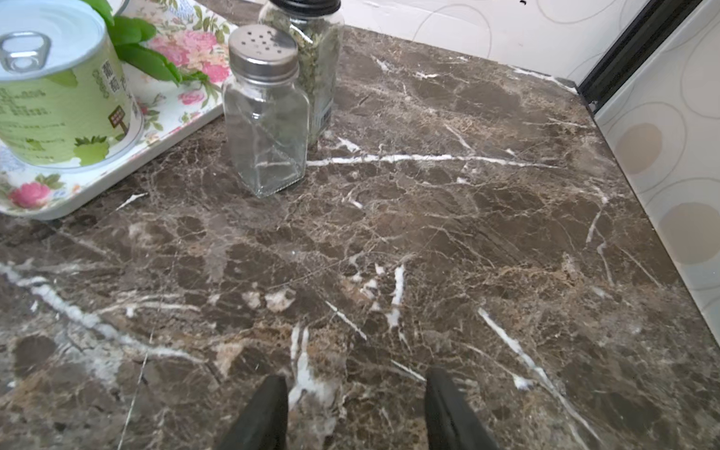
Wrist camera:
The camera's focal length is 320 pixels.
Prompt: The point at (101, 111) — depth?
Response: Approximately 17.6 cm.

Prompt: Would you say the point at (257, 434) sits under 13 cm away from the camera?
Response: Yes.

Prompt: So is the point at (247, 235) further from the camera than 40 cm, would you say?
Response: No.

